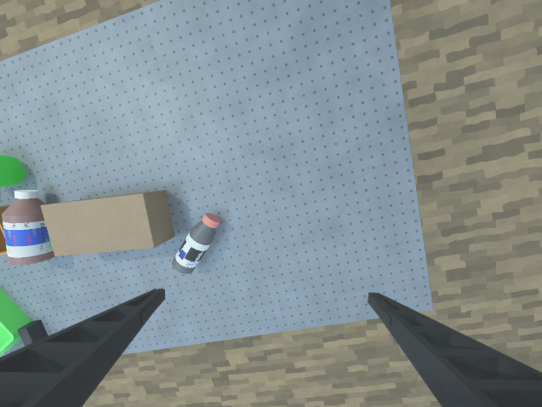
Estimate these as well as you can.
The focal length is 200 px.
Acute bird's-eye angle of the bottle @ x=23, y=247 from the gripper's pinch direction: 87 degrees
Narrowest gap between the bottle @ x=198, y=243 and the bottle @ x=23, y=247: 25.7 cm
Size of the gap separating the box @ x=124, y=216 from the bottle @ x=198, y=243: 2.7 cm
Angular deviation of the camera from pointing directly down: 10 degrees
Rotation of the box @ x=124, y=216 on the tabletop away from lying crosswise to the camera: 7 degrees
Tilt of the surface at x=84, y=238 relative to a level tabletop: 0 degrees
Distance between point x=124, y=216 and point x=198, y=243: 13.0 cm
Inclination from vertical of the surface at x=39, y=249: 22 degrees
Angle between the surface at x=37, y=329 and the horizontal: 90 degrees
